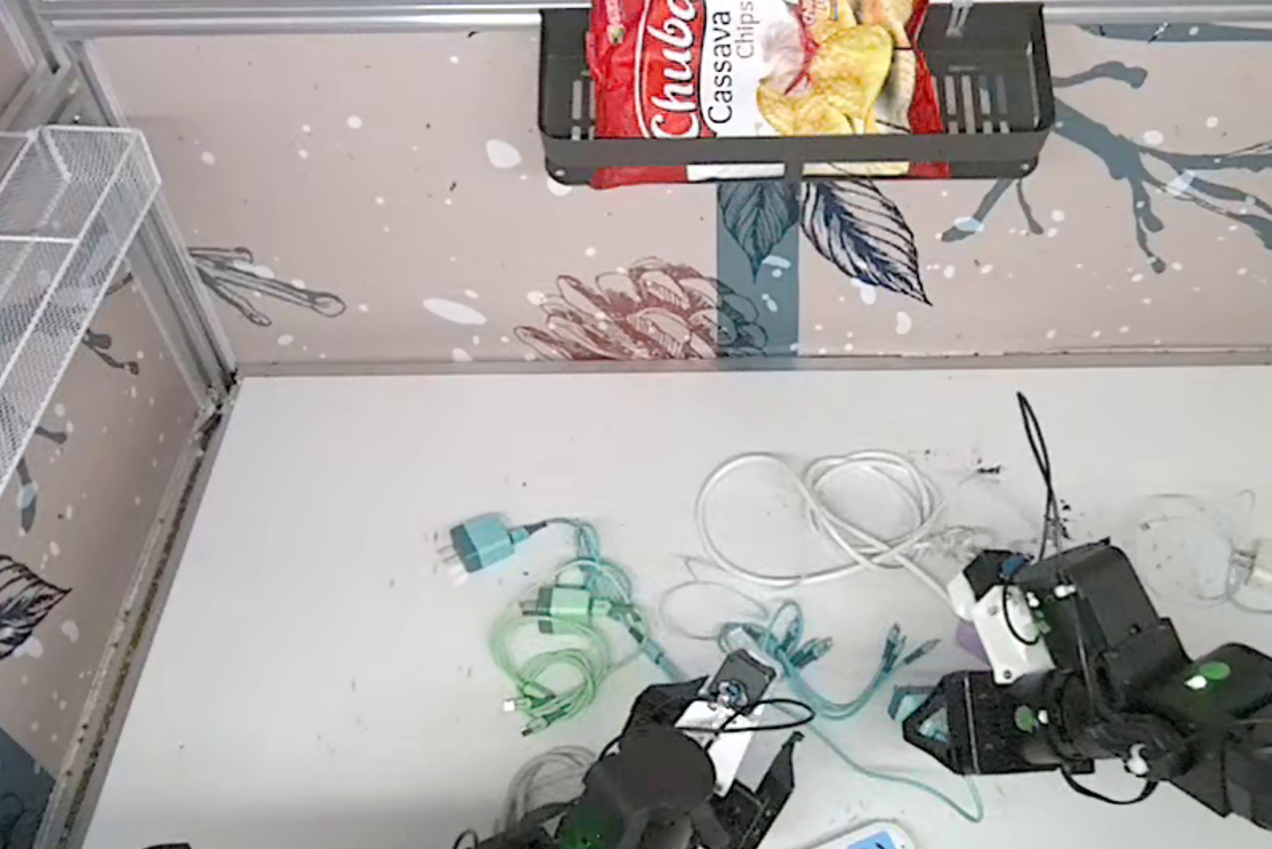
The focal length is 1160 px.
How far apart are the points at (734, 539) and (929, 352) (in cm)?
34.7
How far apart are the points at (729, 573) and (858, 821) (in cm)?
25.6
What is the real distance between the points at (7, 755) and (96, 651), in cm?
15.0
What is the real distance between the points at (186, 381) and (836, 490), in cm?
71.6
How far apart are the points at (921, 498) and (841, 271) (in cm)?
26.6
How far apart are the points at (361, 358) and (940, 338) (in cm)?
63.7
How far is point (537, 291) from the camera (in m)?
1.232
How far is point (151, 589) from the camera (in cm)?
113.0
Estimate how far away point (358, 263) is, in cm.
119.7
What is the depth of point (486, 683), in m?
0.997
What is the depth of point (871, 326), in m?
1.267
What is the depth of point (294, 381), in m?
1.272
